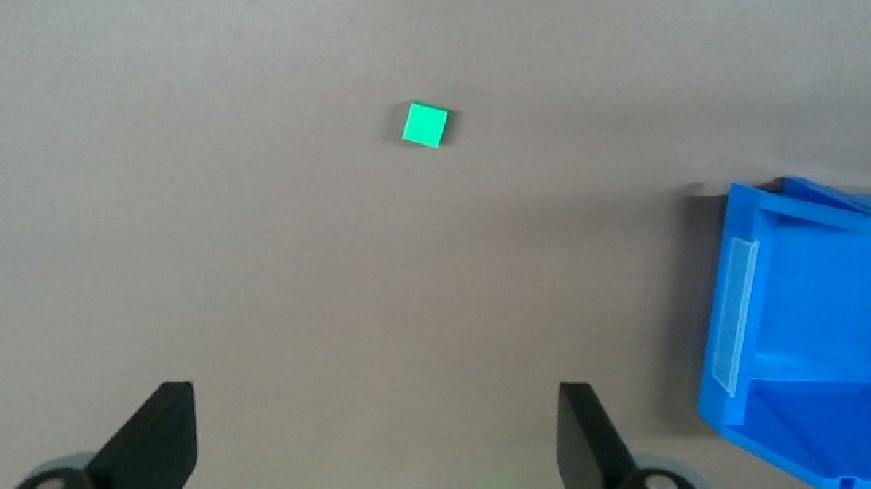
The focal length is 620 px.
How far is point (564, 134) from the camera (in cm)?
59.7
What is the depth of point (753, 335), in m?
0.559
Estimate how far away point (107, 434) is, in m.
0.692
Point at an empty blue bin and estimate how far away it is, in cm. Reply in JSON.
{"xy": [819, 344], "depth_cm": 62.8}
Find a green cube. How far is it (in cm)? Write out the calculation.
Pixel: (427, 125)
Edge pixels: (421, 143), (431, 105)
Size in the image = sqrt((431 - 421)**2 + (143 - 105)**2) = 39 px
Real size ~ 3.7 cm
Depth = focal length * real size / size in the image = 620 * 3.7 / 39 = 58.8 cm
